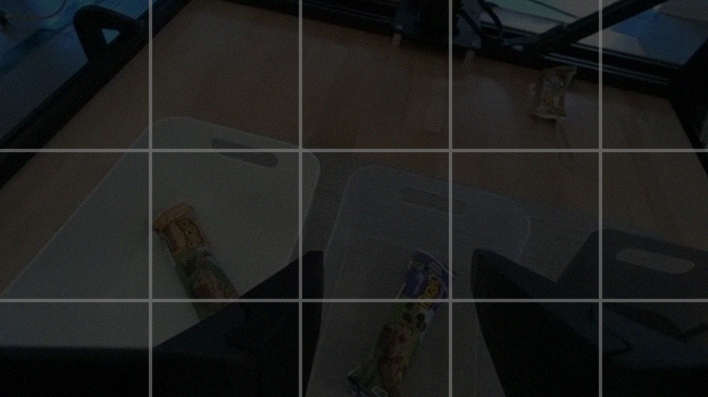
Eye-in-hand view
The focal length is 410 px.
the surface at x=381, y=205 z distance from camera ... 34.1 cm.
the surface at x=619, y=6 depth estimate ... 53.3 cm.
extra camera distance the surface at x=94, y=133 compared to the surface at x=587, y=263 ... 11.0 cm.
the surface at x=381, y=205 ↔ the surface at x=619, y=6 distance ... 45.7 cm.
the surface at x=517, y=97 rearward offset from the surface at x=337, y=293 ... 22.2 cm.
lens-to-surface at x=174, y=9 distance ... 56.5 cm.
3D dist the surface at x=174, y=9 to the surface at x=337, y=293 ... 48.0 cm.
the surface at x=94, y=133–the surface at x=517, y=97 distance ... 51.1 cm.
